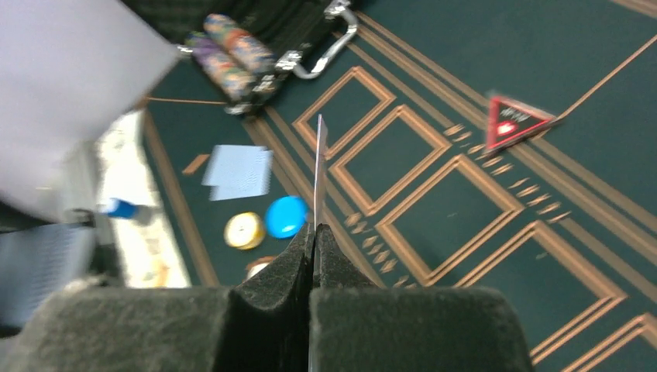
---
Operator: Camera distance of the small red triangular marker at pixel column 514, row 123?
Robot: 316 mm.
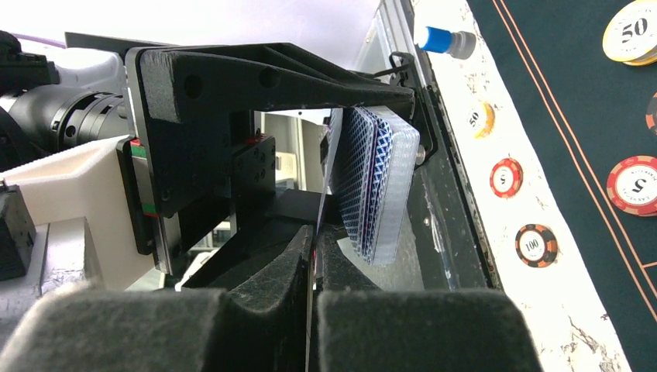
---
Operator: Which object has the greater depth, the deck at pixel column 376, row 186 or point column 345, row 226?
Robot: Point column 345, row 226.
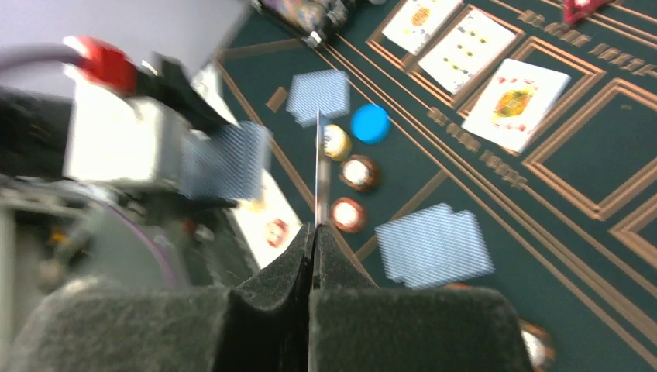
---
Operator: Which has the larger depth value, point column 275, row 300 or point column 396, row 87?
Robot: Point column 396, row 87.
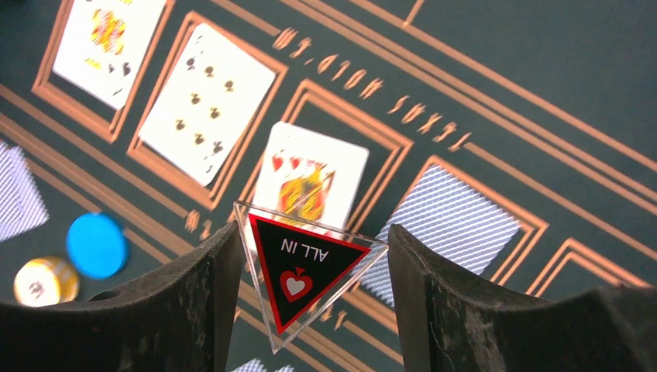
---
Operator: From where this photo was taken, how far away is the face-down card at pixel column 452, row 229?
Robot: 204 mm.
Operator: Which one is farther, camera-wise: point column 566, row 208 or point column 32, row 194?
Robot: Point column 32, row 194.
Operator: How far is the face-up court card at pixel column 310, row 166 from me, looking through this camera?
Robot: 217 mm.
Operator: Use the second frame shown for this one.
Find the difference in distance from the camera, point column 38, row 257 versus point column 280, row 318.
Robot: 36 mm.
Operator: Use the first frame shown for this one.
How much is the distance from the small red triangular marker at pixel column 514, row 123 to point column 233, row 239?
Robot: 329 mm.
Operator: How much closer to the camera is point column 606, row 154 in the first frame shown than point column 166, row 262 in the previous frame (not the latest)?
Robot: 348 mm.
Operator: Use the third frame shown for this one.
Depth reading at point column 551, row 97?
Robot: 333 mm.
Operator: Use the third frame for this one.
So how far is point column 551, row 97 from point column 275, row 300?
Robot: 370 mm.
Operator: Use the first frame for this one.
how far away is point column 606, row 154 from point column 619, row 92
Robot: 60 mm.
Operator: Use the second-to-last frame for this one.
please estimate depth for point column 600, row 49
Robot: 319 mm.
